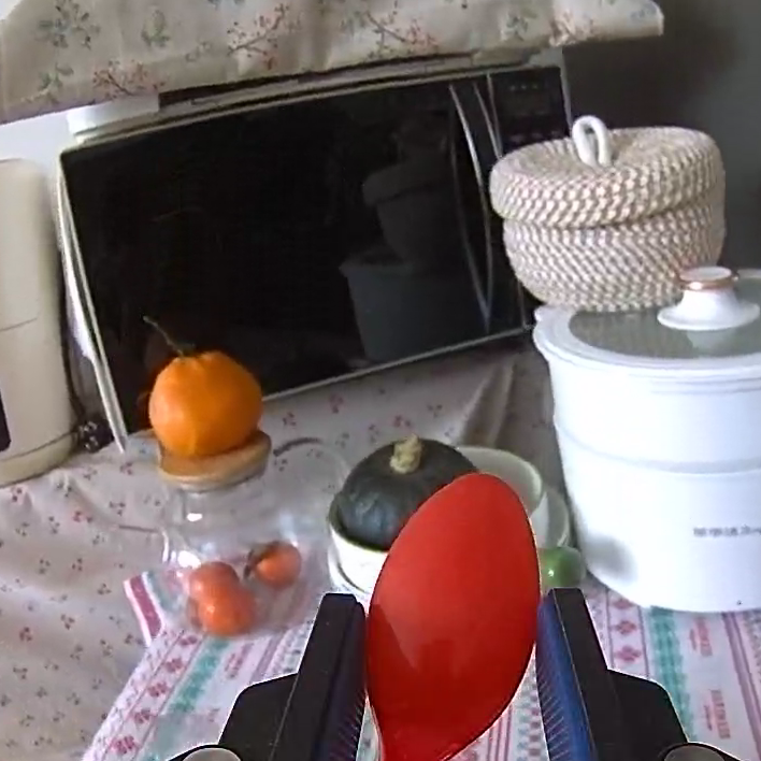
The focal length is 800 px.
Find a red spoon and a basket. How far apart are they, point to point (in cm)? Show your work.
Red spoon: at (459, 579), depth ≈ 12.0 cm
Basket: at (602, 211), depth ≈ 49.3 cm
Gap across the image ≈ 17.5 cm
Depth gap = 49.3 - 12.0 = 37.3 cm
Straight-line distance = √(gap across the image² + depth gap²) = √(17.5² + 37.3²) = 41.2 cm
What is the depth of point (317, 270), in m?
0.671
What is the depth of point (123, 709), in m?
0.481
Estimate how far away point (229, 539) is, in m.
0.566
